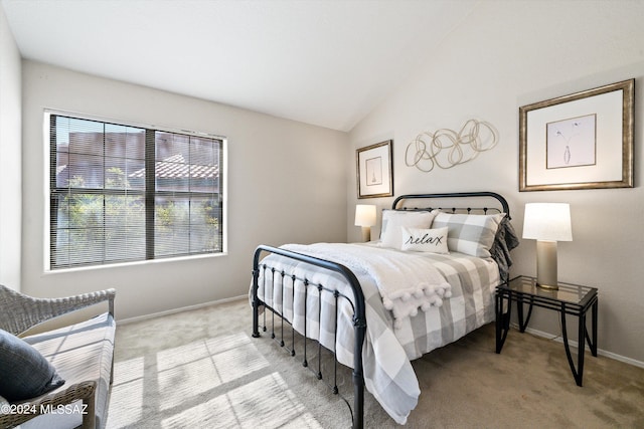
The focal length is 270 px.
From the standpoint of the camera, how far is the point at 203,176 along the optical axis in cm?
326

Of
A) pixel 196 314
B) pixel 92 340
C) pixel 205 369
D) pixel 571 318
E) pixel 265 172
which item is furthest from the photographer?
pixel 265 172

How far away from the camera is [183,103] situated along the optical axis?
3.06m

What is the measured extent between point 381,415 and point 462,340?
48.4 inches

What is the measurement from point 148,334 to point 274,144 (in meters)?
2.54

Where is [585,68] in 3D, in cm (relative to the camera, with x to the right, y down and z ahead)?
(207, -115, 217)

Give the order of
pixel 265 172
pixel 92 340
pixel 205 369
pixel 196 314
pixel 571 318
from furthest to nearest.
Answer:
pixel 265 172, pixel 196 314, pixel 571 318, pixel 205 369, pixel 92 340

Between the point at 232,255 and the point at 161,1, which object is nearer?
the point at 161,1

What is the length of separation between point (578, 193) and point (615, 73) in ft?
2.94

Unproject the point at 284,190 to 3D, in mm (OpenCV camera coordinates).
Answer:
(-520, -333, 3791)

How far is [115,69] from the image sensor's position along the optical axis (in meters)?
2.55

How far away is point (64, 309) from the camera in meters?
1.58

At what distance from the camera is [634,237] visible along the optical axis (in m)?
1.99

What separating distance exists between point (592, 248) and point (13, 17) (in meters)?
4.71

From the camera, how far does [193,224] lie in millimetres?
3205

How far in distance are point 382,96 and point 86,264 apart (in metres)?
3.88

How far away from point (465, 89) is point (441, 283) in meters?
2.26

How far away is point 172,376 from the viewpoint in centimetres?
182

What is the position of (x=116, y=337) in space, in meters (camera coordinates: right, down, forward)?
(-1.80, 1.07, 2.40)

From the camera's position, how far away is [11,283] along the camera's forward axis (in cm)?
204

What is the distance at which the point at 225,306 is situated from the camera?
315cm

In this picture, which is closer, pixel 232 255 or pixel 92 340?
pixel 92 340

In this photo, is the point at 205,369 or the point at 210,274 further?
the point at 210,274
